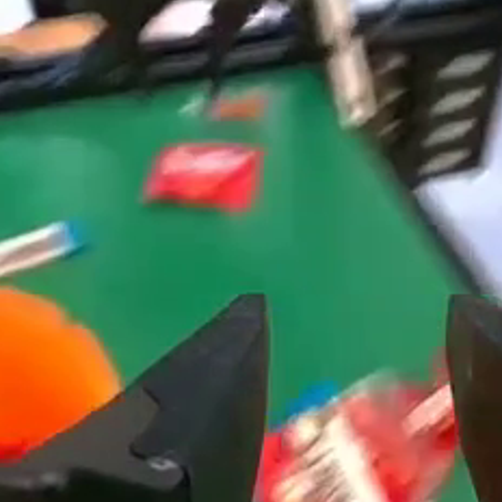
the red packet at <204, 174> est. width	8 centimetres
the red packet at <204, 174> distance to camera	57 centimetres
